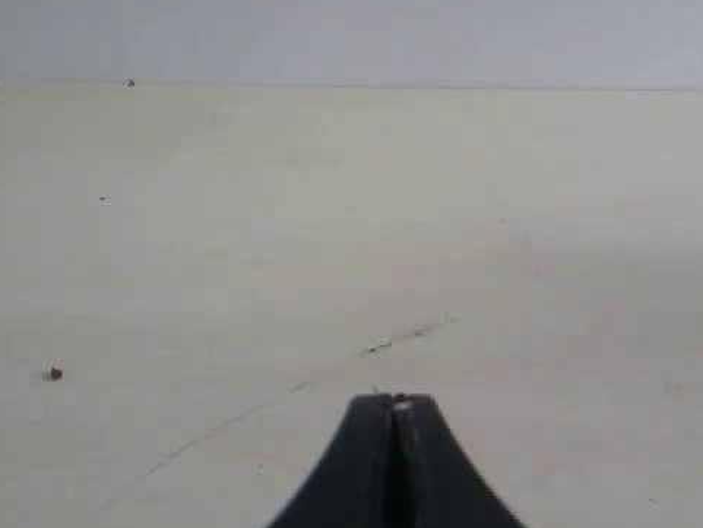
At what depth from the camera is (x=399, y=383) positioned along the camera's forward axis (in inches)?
14.37

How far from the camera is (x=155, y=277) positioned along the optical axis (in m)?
0.44

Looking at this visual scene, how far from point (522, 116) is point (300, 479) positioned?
1.364ft

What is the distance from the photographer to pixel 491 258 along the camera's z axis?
0.45m

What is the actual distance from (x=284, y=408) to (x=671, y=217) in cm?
30.5

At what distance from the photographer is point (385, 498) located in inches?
3.50

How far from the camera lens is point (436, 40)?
64.9cm

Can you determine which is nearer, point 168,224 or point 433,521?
point 433,521

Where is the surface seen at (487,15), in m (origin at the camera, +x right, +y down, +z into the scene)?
(0.121, -0.220, 0.632)

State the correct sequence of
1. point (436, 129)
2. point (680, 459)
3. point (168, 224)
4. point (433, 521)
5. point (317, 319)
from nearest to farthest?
point (433, 521) → point (680, 459) → point (317, 319) → point (168, 224) → point (436, 129)

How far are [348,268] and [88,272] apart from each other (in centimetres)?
15.7

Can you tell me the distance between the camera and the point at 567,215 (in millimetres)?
493

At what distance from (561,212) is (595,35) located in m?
0.23

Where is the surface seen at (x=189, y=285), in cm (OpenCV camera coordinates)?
(-9.6, 1.3, 43.5)

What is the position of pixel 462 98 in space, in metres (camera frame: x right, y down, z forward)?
(0.103, -0.153, 0.658)

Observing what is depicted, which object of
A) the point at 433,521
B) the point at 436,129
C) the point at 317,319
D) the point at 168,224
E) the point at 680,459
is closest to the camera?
the point at 433,521

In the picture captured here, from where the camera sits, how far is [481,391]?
36.0 cm

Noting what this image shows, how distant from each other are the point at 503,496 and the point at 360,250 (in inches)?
7.71

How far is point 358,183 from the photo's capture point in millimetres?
533

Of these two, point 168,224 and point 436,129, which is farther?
point 436,129

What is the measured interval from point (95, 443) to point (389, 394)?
13.8 cm

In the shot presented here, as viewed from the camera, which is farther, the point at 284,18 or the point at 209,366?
the point at 284,18

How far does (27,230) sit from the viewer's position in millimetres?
489
